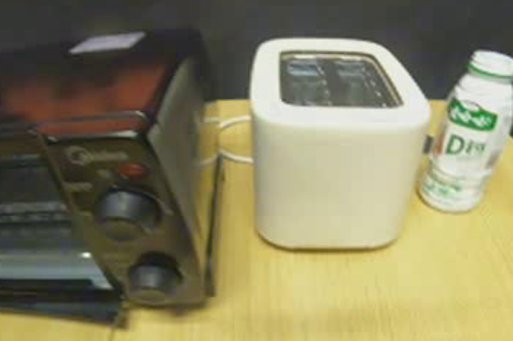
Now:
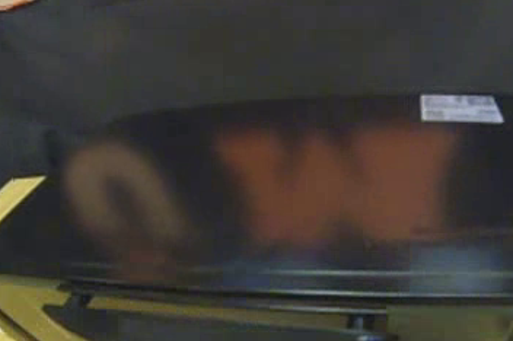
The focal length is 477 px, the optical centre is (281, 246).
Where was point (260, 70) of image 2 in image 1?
[40, 39]
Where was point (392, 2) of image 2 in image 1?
out of view
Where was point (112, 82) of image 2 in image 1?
out of view
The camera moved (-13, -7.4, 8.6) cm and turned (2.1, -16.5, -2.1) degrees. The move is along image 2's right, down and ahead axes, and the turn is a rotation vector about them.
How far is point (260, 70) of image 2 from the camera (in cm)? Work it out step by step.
In image 1: (40, 39)
Lens distortion: too large to triangulate
Depth ≈ 55.4 cm
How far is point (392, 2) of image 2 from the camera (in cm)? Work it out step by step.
In image 1: out of view, so can't triangulate
Depth ≈ 43.9 cm
